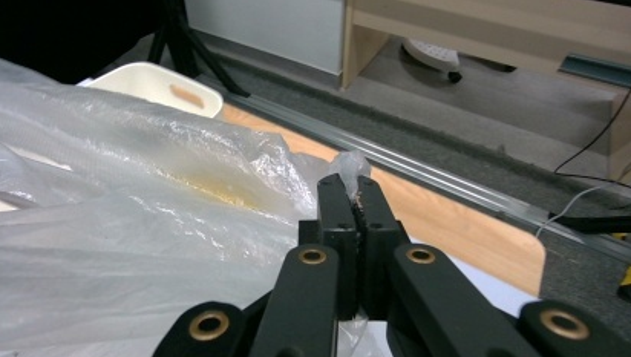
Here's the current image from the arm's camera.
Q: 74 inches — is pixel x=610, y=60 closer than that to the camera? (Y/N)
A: Y
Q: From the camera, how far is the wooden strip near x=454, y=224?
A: 17.4 inches
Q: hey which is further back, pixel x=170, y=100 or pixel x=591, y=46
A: pixel x=591, y=46
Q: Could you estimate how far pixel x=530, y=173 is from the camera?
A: 50.8 inches
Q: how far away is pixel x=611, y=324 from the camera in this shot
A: 37.9 inches
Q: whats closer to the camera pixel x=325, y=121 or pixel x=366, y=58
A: pixel x=325, y=121
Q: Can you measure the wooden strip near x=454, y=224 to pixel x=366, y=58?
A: 58.9 inches
